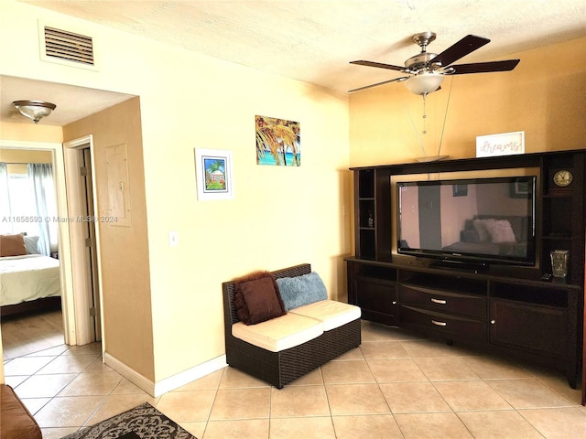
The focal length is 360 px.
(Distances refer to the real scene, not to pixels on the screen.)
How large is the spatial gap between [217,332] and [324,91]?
9.14 feet

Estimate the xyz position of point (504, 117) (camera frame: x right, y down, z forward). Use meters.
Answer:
(1.94, -0.94, 3.34)

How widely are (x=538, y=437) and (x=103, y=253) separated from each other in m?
3.48

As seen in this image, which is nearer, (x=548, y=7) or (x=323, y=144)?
(x=548, y=7)

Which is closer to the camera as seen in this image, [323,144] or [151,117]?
[151,117]

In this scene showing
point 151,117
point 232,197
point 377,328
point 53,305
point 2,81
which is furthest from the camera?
point 53,305

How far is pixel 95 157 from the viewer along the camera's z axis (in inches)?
126

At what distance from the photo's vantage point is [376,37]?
8.94 feet

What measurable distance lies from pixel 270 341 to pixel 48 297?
3.77 m

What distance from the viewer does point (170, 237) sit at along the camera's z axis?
9.23 ft

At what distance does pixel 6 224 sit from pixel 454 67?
733cm

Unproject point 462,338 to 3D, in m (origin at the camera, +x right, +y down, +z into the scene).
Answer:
(1.51, 1.06, 3.22)

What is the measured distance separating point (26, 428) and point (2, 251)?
5.18 metres

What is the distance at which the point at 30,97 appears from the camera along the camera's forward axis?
257 centimetres

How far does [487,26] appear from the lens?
2.65 m

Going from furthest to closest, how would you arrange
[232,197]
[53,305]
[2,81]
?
[53,305]
[232,197]
[2,81]

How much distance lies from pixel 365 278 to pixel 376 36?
2.32 metres

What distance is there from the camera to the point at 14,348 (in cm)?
375

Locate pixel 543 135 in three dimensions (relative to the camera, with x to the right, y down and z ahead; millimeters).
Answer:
(2167, -725, 3146)

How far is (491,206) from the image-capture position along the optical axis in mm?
3188

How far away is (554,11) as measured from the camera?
2432 millimetres

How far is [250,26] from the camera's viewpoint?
8.14 feet

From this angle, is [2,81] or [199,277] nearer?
[2,81]
